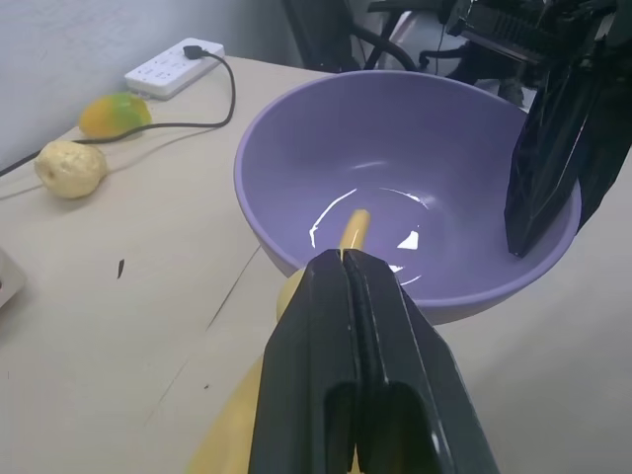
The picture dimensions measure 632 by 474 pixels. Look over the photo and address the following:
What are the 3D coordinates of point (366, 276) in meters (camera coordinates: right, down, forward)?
(0.010, 0.007, 0.075)

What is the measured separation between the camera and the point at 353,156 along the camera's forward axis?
22.8 centimetres

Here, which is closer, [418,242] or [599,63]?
[599,63]

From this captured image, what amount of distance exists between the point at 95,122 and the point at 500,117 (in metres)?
0.499

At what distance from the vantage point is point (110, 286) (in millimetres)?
369

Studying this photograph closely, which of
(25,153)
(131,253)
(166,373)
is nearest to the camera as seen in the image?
(166,373)

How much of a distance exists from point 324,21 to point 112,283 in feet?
2.681

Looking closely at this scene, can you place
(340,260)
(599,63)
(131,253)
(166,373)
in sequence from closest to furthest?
(340,260)
(599,63)
(166,373)
(131,253)

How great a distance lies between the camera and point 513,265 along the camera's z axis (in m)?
0.157

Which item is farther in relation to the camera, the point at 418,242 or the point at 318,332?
the point at 418,242

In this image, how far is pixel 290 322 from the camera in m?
0.068

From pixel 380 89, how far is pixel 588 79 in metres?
0.102

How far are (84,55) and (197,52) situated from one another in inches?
6.60

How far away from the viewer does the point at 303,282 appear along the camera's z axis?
0.250ft

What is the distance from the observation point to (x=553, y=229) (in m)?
0.149

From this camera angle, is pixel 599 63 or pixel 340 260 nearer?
pixel 340 260

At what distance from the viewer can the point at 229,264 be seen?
38.4cm

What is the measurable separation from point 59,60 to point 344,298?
612 millimetres

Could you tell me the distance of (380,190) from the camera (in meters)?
0.224

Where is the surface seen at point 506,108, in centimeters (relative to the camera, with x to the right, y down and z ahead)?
(9.1, -6.2, 18.4)

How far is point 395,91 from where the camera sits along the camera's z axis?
216 mm

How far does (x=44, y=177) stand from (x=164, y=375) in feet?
0.888

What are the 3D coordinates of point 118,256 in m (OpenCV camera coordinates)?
(-0.197, 0.018, 0.396)
